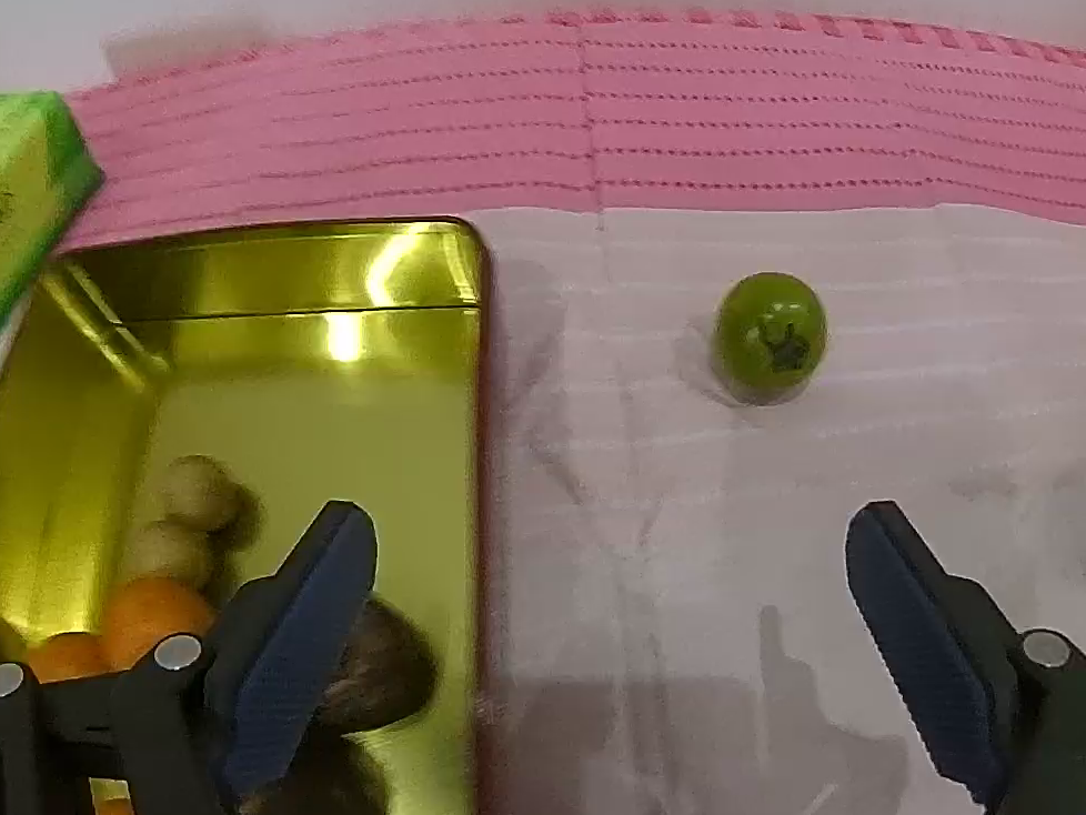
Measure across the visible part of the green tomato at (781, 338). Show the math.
Actual span ≈ 3.6 cm
Endpoints: (712, 338), (827, 338)
Apparent span = 827 - 712 = 115 px
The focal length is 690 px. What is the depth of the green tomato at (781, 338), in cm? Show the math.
Depth = focal length · actual span / apparent span = 690 · 3.6 / 115 = 21.6 cm
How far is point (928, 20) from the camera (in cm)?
36.1
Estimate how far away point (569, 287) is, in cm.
24.8
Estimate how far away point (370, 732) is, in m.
0.16
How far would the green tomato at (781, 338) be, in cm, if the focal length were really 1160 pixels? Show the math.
Depth = focal length · actual span / apparent span = 1160 · 3.6 / 115 = 36.3 cm
